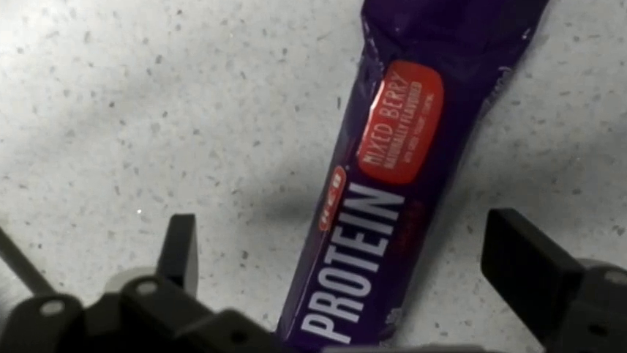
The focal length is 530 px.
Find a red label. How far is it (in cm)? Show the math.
Pixel: (408, 101)
Edges: (381, 180), (422, 66)
Size in pixels = √((422 - 381)² + (180 - 66)²) = 121 px
True size ≈ 3.5 cm
Distance = focal length · true size / size in pixels = 530 · 3.5 / 121 = 15.3 cm
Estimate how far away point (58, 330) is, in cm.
9.9
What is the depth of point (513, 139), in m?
0.170
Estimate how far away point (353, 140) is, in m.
0.161
